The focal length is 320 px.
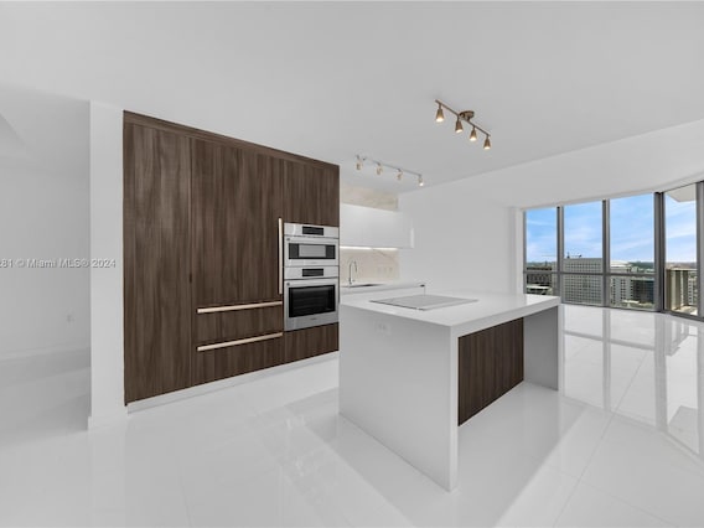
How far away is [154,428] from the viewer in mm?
2184

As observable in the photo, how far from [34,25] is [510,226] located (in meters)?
6.37

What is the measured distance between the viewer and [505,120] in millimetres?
2724

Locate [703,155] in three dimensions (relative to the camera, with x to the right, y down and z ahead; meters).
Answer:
(4.16, -1.29, 3.81)

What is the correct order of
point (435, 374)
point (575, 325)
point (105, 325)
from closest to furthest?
point (435, 374), point (105, 325), point (575, 325)

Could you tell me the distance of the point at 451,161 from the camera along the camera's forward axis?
3.88m

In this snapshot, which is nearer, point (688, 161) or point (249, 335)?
point (249, 335)

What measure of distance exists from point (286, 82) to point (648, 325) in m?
6.28

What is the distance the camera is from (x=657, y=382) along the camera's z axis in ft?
9.02

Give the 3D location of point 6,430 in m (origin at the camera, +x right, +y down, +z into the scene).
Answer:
(-2.27, 1.10, 2.14)

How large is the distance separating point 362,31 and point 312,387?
2620 millimetres

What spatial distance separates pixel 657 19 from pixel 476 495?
244cm

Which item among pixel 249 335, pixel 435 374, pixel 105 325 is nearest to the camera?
pixel 435 374

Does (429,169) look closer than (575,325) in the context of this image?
Yes

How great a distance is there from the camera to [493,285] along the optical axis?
5.94 metres

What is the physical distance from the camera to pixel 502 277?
5.92 meters

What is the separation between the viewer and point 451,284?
19.5 ft

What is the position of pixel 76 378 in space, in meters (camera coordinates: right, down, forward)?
(-2.67, 1.11, 3.14)

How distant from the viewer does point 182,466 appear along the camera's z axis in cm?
175

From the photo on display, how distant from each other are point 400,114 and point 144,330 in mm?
2620

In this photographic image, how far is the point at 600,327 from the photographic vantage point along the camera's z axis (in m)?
4.96

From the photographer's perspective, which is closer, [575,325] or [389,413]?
[389,413]

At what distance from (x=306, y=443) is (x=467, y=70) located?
248 cm
